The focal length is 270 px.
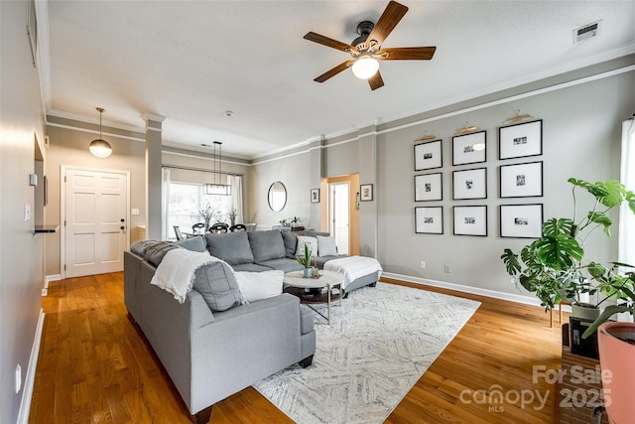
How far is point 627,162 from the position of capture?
282cm

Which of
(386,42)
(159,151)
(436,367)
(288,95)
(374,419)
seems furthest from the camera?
(159,151)

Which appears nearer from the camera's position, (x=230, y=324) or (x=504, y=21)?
(x=230, y=324)

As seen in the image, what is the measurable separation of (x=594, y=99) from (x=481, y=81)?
121 centimetres

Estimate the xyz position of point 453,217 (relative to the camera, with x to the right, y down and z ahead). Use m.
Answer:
(2.13, 0.09, 4.23)

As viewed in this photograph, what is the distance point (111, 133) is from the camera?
17.6ft

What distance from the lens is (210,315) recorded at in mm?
1645

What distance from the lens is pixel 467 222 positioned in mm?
4086

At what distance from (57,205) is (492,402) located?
660 cm

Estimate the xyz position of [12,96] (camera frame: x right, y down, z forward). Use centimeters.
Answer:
(-159, -60, 141)

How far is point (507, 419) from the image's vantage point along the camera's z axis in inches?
64.9

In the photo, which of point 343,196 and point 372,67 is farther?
point 343,196

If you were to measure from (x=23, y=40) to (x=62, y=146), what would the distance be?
4.12 m

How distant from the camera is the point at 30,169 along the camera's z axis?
2178 millimetres

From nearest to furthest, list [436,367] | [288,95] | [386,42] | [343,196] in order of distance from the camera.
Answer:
[436,367] < [386,42] < [288,95] < [343,196]

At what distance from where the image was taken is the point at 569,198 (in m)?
3.28

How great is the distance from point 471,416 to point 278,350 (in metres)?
1.28

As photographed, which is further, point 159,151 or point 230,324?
point 159,151

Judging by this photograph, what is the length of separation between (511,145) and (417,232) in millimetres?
1842

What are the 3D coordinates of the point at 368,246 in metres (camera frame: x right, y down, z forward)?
(0.98, 0.67, 5.22)

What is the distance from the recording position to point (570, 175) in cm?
327

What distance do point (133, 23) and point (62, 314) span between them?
132 inches

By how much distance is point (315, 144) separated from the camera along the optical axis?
6328mm
